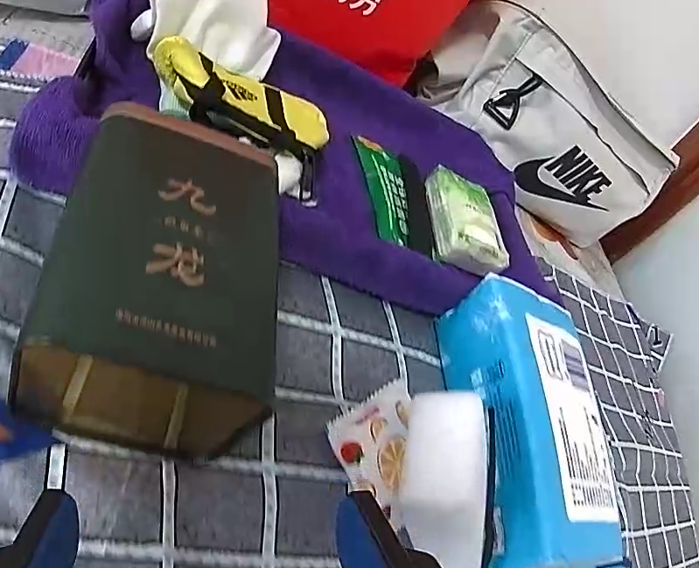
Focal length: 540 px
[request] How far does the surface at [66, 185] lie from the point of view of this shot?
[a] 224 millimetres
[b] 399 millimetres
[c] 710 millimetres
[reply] a
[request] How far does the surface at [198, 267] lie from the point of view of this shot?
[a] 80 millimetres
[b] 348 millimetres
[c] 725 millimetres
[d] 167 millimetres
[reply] d
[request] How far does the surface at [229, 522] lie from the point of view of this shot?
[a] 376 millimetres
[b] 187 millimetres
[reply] b
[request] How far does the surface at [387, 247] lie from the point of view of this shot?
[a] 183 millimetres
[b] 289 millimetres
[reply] b
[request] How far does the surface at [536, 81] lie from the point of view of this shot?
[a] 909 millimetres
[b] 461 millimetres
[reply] b
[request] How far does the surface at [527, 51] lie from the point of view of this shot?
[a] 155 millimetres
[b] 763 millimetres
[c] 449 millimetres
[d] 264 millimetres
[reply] c
